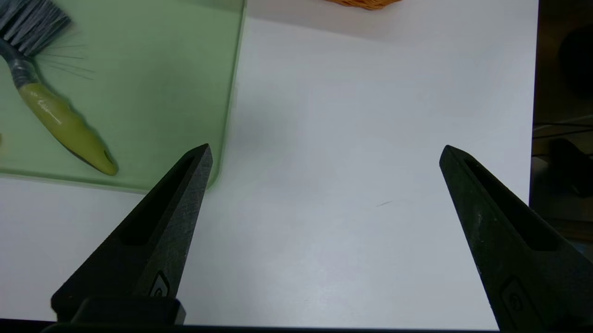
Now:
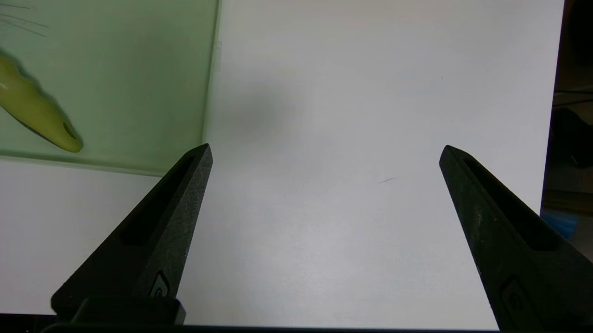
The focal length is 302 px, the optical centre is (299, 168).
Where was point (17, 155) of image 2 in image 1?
[62, 178]
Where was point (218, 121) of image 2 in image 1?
[234, 150]
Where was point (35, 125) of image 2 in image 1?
[82, 152]
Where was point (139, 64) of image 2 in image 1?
[168, 102]
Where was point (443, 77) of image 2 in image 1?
[431, 112]
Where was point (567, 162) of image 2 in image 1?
[568, 191]
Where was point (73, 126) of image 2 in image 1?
[110, 154]
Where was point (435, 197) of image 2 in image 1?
[427, 220]
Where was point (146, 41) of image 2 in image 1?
[175, 82]
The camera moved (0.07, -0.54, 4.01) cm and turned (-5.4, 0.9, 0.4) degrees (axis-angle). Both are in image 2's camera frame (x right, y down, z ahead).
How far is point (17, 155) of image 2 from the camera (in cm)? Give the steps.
Match in image 1: (62, 178)
Lens distortion: small
Corrected for the turn = (62, 178) rotated by (5.4, -0.9, -0.4) degrees = (54, 151)
Disparity in x = 54 - 17 = 37 px
Pixels from centre = 54 - 299 = -245 px
Depth = (focal length * move right - pixels from centre * move ahead) / disparity = (302 * 0.07 - (-245) * 4.01) / 37 = (21.14 - (-982.45)) / 37 = 1003.59 / 37 = 27.1 cm
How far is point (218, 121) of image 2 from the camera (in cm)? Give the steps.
Match in image 1: (234, 150)
Lens distortion: small
Corrected for the turn = (234, 150) rotated by (5.4, -0.9, -0.4) degrees = (228, 122)
Disparity in x = 228 - 218 = 10 px
Pixels from centre = 228 - 299 = -71 px
Depth = (focal length * move right - pixels from centre * move ahead) / disparity = (302 * 0.07 - (-71) * 4.01) / 10 = (21.14 - (-284.71)) / 10 = 305.85 / 10 = 30.6 cm
